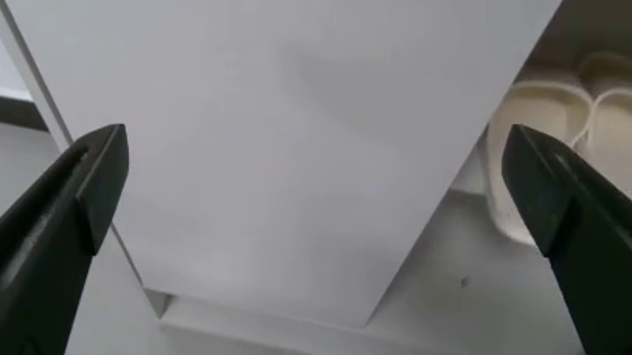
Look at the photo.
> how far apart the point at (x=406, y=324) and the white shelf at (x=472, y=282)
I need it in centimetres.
Around 9.5 centimeters.
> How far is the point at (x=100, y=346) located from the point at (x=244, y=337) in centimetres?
Around 20.0 centimeters.
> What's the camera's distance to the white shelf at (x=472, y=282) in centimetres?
Around 60.4 centimeters.
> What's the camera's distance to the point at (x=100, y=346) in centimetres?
Around 67.7 centimeters.
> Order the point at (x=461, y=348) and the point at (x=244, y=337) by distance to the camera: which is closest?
The point at (x=461, y=348).
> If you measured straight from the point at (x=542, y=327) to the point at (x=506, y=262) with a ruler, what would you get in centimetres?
Around 8.0 centimeters.
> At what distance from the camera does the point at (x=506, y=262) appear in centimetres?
Around 61.7 centimeters.
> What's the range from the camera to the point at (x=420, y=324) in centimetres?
Around 58.2 centimeters.
